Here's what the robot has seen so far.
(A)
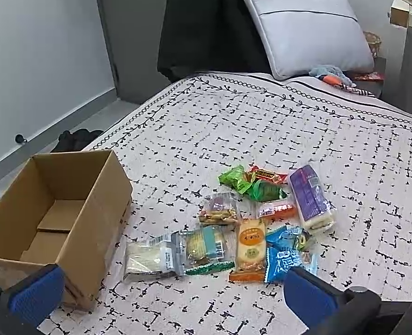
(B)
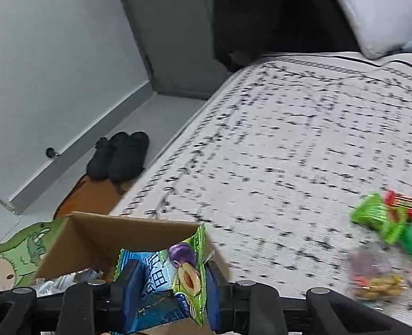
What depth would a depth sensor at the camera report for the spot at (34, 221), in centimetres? 117.7 cm
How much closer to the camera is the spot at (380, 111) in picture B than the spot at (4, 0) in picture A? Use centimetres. 70.0 cm
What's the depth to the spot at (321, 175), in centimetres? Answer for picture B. 40.5 cm
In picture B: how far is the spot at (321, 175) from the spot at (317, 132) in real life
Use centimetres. 8.2 cm
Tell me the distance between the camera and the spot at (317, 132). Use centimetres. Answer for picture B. 46.1 cm
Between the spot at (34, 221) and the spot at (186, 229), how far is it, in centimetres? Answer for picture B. 110.7 cm
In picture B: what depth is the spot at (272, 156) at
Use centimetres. 44.8 cm
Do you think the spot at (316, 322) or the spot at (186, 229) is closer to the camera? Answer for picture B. the spot at (316, 322)
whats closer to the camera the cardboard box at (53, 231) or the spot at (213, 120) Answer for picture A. the cardboard box at (53, 231)
